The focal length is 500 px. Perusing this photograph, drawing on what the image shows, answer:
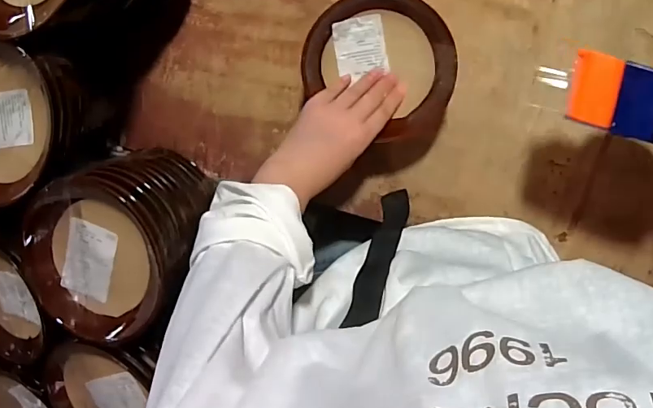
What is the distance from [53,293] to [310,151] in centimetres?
26.6

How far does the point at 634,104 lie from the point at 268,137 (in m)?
0.38

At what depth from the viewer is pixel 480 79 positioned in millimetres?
510

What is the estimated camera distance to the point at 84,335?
39.8 centimetres

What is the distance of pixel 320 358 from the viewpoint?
306mm

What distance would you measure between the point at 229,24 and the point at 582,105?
381 mm

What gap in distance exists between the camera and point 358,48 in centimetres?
47.7

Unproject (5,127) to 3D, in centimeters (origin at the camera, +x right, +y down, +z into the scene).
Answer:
(-29.2, -6.7, 37.7)

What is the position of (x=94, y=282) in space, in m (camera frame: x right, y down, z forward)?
(-0.214, 0.069, 0.417)

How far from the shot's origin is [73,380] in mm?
437

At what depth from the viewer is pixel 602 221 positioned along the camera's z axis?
0.53 meters

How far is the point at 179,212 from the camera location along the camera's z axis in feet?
1.44

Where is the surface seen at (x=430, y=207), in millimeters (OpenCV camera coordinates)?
(117, 3, 555)

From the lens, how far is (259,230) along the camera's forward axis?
1.228ft

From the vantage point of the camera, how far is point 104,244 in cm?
40.8
